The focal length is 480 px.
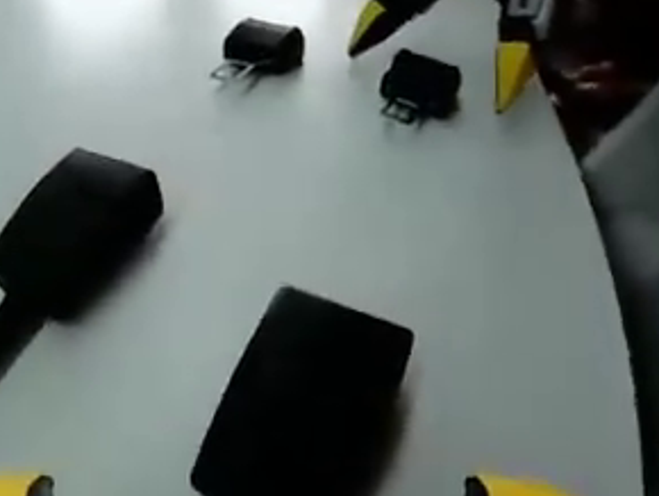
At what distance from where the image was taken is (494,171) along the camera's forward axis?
0.863 ft

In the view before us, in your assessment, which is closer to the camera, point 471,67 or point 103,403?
point 103,403

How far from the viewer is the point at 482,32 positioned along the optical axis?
42.1cm

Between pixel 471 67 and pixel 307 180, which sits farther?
pixel 471 67

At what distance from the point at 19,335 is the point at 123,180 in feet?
0.25

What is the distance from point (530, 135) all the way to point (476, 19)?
0.721 ft

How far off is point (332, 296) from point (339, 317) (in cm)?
4.5

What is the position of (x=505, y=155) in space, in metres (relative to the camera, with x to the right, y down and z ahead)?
(0.109, -0.055, 0.276)

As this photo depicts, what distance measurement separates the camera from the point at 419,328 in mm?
185

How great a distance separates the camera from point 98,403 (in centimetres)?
14.3

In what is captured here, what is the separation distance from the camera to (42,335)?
155 millimetres

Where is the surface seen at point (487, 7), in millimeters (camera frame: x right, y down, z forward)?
(194, -274, 490)

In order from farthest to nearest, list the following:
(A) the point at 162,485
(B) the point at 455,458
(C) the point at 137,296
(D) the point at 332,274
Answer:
1. (D) the point at 332,274
2. (C) the point at 137,296
3. (B) the point at 455,458
4. (A) the point at 162,485

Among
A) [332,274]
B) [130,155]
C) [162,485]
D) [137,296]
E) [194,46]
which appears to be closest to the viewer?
[162,485]

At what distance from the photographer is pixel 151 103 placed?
0.26 m

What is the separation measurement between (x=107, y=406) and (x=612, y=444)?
7.65 inches

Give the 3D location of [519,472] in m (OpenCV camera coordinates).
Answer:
(0.071, 0.079, 0.150)

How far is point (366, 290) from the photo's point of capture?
0.20m

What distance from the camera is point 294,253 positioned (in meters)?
0.20

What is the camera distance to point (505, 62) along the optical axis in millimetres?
293

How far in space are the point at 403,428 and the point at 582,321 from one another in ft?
0.35

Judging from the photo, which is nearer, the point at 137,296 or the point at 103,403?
the point at 103,403

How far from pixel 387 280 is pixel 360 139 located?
9.7cm
